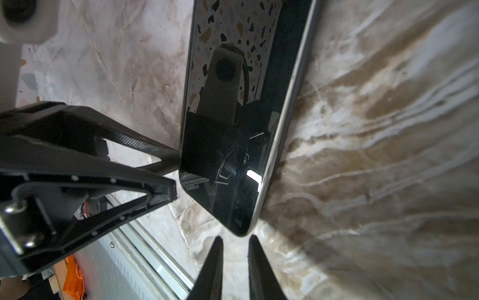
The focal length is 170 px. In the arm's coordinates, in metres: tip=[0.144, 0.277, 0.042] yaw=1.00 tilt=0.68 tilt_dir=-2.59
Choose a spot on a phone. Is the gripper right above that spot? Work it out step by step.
Phone: pixel (233, 130)
Spot straight below the gripper: (249, 229)
Gap right in the image ≈ -0.011 m
Gap up in the image ≈ 0.058 m
Image right, in the arm's axes = (cos(yaw), sin(yaw)) = (cos(1.00), sin(1.00)) = (0.540, 0.841)
Image up, in the arm's axes = (-sin(yaw), cos(yaw)) = (-0.841, 0.540)
Move = gap right × image right + gap up × image up = -0.011 × (0.540, 0.841) + 0.058 × (-0.841, 0.540) = (-0.055, 0.022) m
Target = tip + move = (0.144, 0.277) + (-0.055, 0.022) = (0.089, 0.299) m
Length of the move = √((-0.055)² + 0.022²) = 0.059 m
Lined up (within 0.02 m)? 0.059 ≥ 0.02, so no
